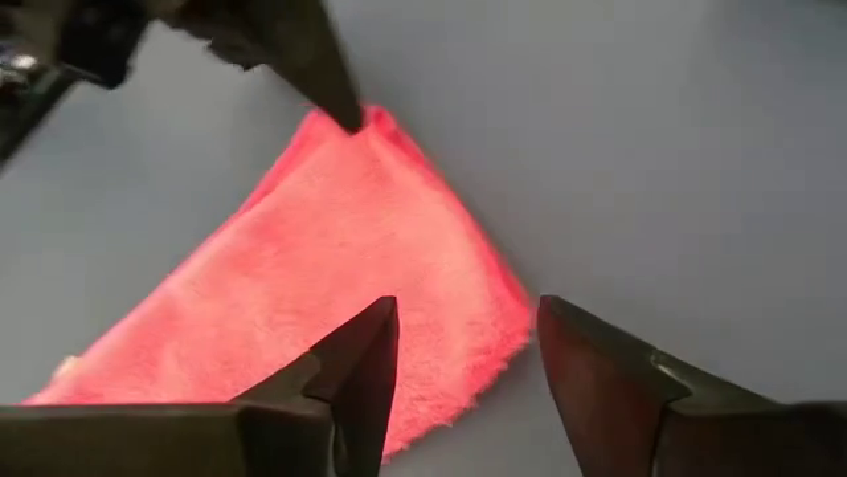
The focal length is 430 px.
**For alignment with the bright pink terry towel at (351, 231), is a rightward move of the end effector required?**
Nope.

